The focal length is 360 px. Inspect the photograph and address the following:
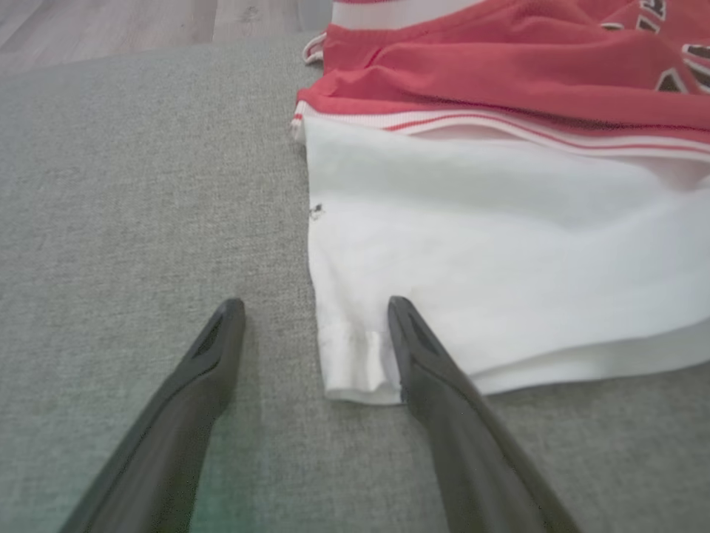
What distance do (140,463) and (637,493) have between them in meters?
0.102

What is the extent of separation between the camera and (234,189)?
0.133 meters

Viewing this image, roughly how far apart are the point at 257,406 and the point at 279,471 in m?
0.016

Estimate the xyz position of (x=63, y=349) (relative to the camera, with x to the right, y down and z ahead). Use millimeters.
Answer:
(-84, 24, 94)

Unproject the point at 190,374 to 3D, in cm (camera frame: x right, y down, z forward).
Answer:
(-3.4, 2.3, 7.2)

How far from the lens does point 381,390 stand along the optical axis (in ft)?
0.291

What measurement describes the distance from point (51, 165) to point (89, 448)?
133mm

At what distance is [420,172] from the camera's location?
0.403ft

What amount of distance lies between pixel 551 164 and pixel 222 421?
0.406ft

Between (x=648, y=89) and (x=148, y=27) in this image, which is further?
(x=148, y=27)

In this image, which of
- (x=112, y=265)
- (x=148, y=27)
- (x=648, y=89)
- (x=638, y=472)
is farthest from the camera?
(x=148, y=27)

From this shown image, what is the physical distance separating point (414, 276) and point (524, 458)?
5.6 cm

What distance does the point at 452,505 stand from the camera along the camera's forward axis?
6.6 cm

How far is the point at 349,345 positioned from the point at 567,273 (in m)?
0.067

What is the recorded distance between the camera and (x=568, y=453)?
84 mm

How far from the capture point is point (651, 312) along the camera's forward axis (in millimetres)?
99

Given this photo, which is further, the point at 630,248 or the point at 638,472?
the point at 630,248

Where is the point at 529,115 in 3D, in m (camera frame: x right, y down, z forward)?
(0.063, -0.054, 0.138)

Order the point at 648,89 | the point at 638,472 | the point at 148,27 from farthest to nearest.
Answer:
1. the point at 148,27
2. the point at 648,89
3. the point at 638,472

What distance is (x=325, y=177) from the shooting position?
127 millimetres

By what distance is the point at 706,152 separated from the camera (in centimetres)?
12.2

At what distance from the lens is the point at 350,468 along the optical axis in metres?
0.080
